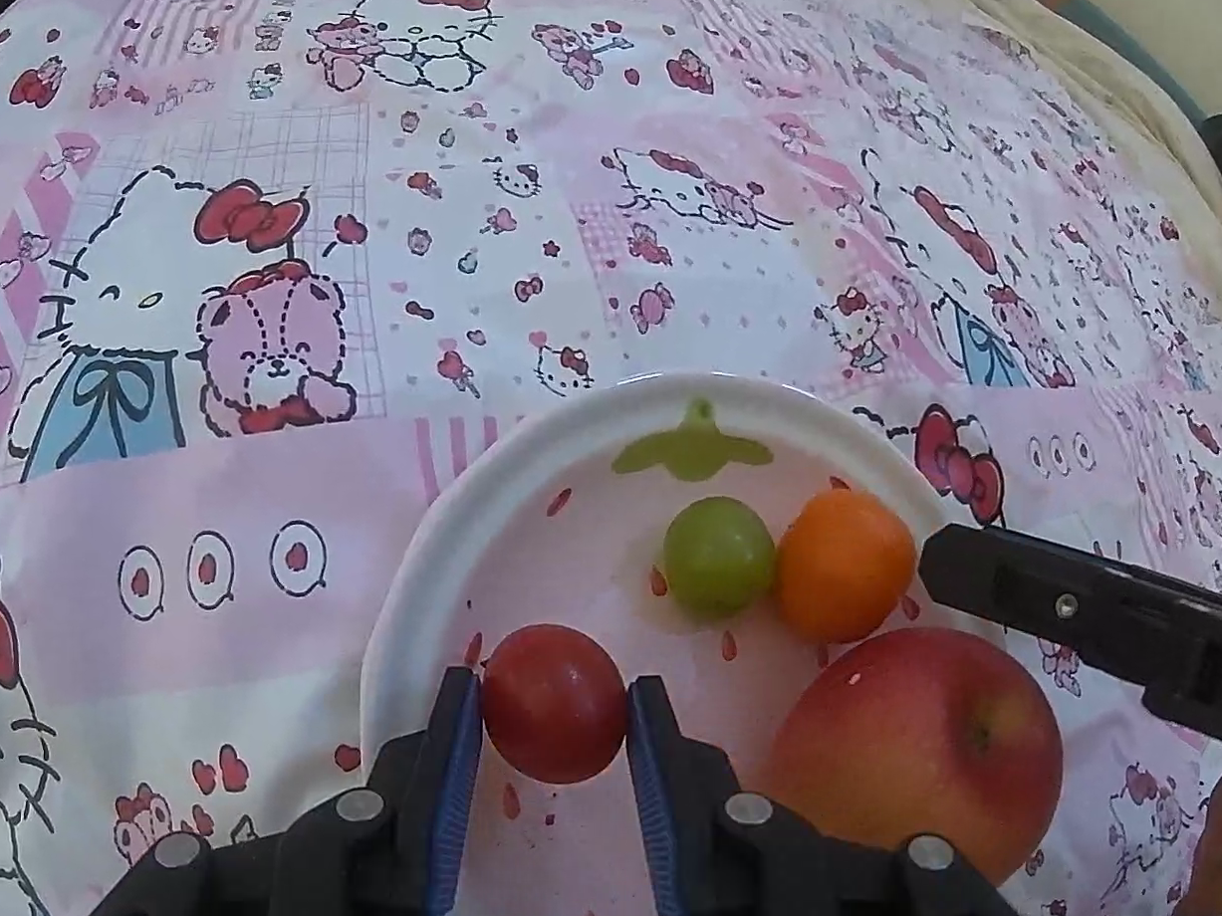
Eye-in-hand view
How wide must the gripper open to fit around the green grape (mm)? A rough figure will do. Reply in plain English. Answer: A gripper closing on the green grape needs an opening of about 31 millimetres.
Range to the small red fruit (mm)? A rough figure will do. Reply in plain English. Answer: The range from the camera to the small red fruit is 111 millimetres.
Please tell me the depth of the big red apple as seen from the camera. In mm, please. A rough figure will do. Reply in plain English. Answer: The camera is separated from the big red apple by 106 millimetres.
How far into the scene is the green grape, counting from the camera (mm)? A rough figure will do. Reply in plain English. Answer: Along the camera's viewing axis, the green grape is 155 millimetres out.
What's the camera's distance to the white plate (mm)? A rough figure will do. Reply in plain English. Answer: The white plate lies at roughly 133 millimetres from the camera.
